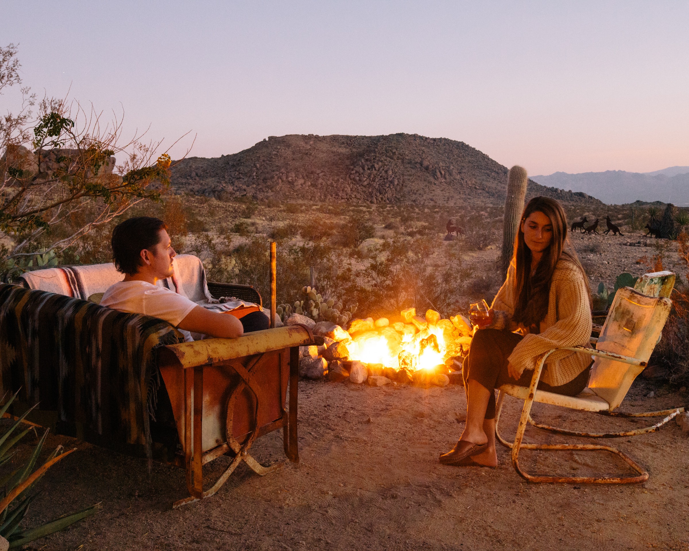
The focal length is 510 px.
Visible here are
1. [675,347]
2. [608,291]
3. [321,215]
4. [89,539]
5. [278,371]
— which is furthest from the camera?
[321,215]

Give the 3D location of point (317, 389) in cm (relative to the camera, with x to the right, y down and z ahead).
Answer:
(-24, 99, 449)

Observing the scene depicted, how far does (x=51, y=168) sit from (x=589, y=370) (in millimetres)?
5132

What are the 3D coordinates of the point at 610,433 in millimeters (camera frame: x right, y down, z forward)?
(1738, 1032, 3363)

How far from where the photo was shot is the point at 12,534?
1774mm

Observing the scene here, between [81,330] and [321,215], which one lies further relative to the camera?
[321,215]

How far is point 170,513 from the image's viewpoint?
8.07 feet

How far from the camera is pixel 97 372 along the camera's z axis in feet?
7.55

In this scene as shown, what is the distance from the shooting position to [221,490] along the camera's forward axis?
271cm

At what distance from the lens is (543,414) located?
399 cm

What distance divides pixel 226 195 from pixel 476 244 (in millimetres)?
24826

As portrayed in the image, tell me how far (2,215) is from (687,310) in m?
5.93

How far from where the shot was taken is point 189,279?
444cm

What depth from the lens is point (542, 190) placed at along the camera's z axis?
55.5 metres

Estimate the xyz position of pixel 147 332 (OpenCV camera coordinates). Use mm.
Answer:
(-816, 237, 2131)

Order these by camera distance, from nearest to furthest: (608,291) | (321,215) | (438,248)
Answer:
1. (608,291)
2. (438,248)
3. (321,215)

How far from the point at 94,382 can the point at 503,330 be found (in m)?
2.26

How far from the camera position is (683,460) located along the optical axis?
3238 mm

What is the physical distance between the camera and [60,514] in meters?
2.43

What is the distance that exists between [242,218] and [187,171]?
40.7 meters

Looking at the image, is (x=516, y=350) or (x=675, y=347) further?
(x=675, y=347)

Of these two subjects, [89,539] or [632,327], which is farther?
[632,327]

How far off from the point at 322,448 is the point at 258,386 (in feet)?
2.95
